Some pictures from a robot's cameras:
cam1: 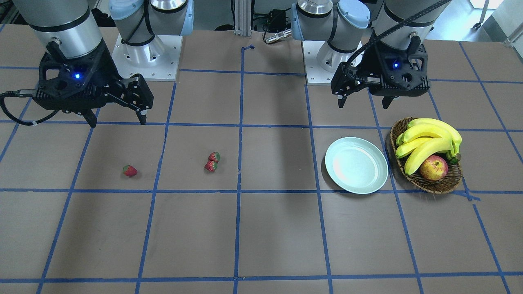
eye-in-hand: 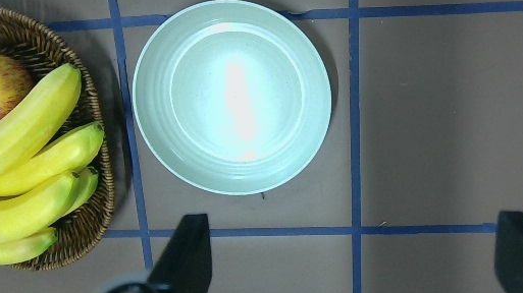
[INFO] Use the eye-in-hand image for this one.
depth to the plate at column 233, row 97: 0.49 meters.
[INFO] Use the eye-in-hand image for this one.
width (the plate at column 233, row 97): 0.19 meters.
